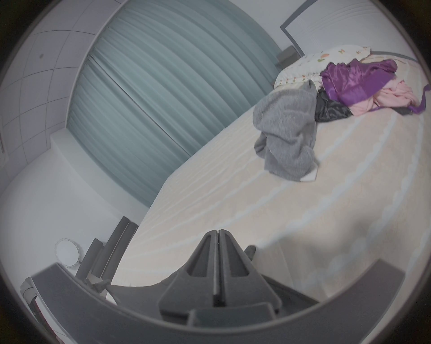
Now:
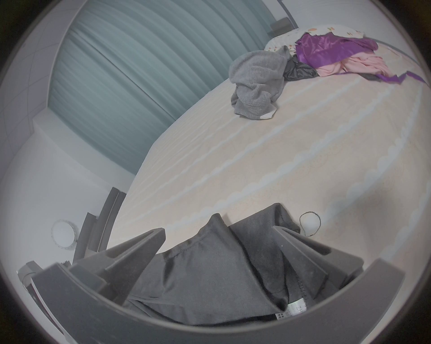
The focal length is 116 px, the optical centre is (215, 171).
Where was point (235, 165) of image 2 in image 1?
[274, 251]
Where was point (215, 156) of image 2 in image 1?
[244, 228]
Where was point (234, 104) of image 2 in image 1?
[258, 152]
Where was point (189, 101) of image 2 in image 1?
[204, 137]
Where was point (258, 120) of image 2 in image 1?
[296, 181]
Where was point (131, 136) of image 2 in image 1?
[146, 168]
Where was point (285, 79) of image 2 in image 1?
[316, 121]
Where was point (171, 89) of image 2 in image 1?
[186, 125]
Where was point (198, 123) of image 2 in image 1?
[216, 169]
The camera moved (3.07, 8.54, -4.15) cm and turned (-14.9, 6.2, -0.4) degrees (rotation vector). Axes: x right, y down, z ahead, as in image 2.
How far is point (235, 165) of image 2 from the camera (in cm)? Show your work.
In image 1: (274, 251)
Lens distortion: too large to triangulate
Depth by eye ≈ 21.0 cm
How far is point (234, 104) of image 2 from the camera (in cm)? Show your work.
In image 1: (258, 152)
Lens distortion: too large to triangulate
Depth by eye ≈ 35.3 cm
